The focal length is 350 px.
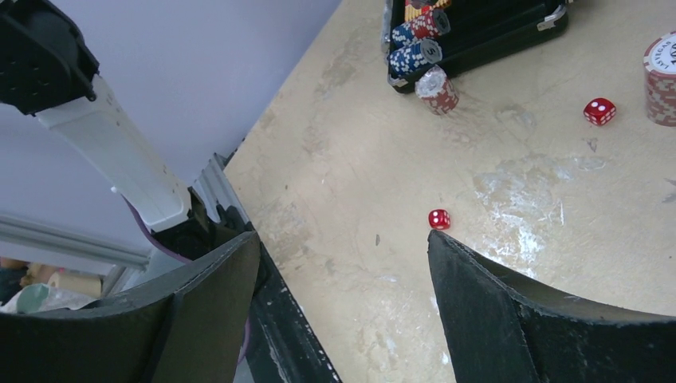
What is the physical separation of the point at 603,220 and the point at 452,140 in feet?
0.570

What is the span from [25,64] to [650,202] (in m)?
0.515

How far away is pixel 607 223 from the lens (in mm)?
282

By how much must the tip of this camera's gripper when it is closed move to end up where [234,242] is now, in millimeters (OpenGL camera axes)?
(-38, 9, 22)

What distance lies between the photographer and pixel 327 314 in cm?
42.9

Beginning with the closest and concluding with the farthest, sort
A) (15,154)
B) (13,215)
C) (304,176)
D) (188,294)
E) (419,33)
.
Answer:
(188,294) → (419,33) → (304,176) → (15,154) → (13,215)

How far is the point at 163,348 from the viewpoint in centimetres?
6.9

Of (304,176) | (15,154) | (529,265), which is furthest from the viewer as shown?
(15,154)

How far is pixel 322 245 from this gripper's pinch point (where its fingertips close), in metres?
0.334

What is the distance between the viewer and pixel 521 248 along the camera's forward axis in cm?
31.6

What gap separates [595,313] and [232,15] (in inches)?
29.39

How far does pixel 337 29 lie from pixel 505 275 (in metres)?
0.665

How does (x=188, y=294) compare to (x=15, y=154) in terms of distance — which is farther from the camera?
(x=15, y=154)

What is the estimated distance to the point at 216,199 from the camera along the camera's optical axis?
2.329 feet

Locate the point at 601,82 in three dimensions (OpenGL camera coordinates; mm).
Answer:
(244, 108, -324)

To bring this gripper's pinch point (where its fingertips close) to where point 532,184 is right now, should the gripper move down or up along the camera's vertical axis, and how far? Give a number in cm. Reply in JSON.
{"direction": "up", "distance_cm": 3.7}

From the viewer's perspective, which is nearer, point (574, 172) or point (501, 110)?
point (574, 172)

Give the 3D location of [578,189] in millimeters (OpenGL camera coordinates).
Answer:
(208, 6, -304)

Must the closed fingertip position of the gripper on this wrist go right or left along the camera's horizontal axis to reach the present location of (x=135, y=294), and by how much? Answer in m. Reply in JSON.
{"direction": "left", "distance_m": 0.047}

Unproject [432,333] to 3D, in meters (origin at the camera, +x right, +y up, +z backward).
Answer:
(0.087, -0.135, -0.340)

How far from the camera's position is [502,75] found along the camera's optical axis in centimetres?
39.5

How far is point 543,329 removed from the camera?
64mm

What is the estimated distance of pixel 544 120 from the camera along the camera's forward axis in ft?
1.137

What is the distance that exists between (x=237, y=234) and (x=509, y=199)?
41.1 cm

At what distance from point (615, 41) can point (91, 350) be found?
0.443 metres

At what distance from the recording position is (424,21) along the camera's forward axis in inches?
17.51

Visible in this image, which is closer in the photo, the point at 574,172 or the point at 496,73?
the point at 574,172
